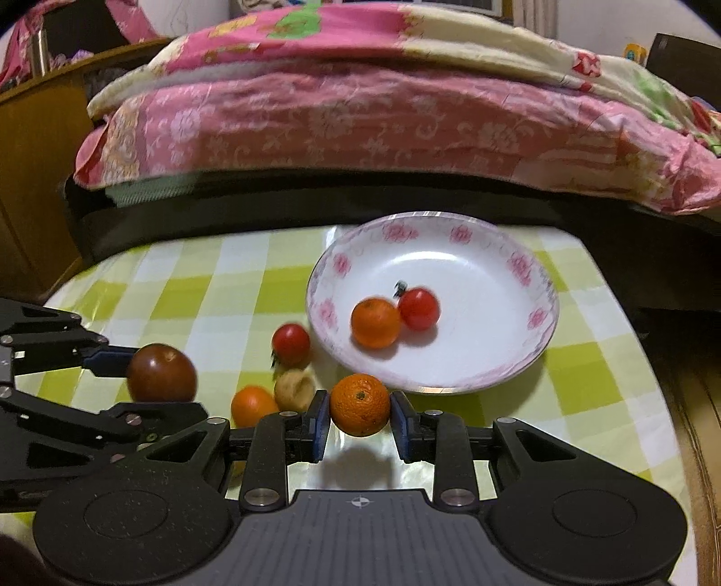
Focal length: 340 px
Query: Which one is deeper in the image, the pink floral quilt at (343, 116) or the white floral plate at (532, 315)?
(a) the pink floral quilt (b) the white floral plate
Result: (a)
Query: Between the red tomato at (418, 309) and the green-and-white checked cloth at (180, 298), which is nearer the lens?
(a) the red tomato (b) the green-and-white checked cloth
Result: (a)
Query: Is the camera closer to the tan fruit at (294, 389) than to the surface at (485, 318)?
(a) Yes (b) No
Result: (a)
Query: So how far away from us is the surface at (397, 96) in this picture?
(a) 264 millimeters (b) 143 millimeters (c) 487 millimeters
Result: (a)
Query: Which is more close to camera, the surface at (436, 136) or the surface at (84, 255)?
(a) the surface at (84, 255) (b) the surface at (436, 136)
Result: (b)
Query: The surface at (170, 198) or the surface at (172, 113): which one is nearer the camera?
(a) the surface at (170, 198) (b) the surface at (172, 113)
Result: (b)
